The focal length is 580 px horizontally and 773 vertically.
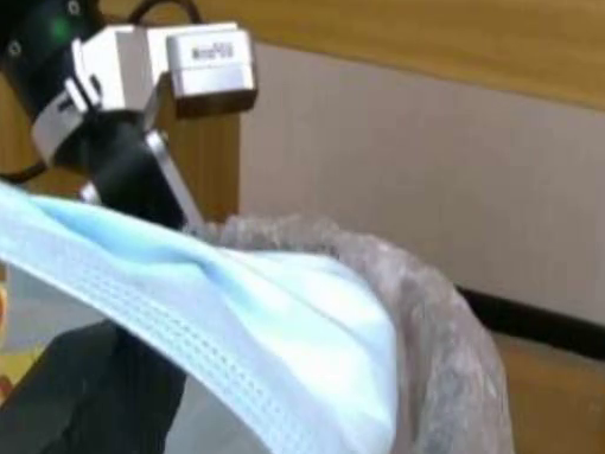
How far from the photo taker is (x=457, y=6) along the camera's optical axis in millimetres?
296

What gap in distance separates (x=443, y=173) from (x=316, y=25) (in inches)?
28.13

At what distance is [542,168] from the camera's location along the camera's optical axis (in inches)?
36.46

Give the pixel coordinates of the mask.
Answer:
(278, 338)

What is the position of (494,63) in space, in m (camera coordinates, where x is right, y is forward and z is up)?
(0.102, 0.300, 0.065)

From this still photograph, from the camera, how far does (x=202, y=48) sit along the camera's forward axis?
0.900ft

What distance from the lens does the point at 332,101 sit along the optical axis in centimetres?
104.7

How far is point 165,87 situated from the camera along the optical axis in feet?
0.917

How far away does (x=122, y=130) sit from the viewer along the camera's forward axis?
26.7 centimetres

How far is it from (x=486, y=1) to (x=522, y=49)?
0.087 feet

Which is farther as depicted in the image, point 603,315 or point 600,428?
point 603,315

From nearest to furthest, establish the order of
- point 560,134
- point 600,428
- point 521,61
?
point 521,61
point 600,428
point 560,134

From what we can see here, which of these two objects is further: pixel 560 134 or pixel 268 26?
pixel 560 134

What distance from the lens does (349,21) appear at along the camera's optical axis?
31.8 centimetres

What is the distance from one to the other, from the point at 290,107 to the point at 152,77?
81.9cm

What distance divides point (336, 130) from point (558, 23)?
78.1cm

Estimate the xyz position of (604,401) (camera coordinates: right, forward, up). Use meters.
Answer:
(0.358, 0.629, -0.155)

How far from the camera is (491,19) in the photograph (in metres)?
0.293
